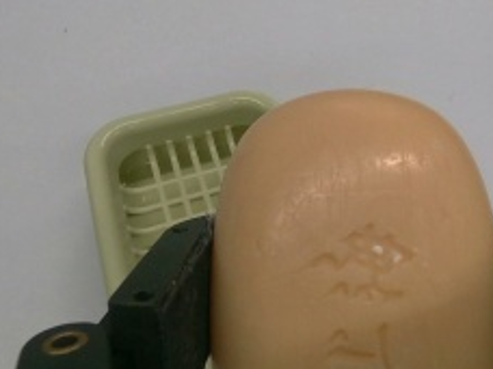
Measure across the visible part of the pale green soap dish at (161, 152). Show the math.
Physical span ≈ 8.4 cm
Edges: (94, 220), (255, 93)
Apparent span = √((255 − 94)² + (220 − 93)²) = 205 px
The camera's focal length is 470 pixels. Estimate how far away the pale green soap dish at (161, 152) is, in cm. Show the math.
Depth = focal length × physical span / apparent span = 470 × 8.4 / 205 = 19.3 cm
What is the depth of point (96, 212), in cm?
17.5
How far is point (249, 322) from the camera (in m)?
0.076
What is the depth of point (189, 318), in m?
0.076
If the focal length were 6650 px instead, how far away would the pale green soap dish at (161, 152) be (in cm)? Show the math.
Depth = focal length × physical span / apparent span = 6650 × 8.4 / 205 = 272.5 cm
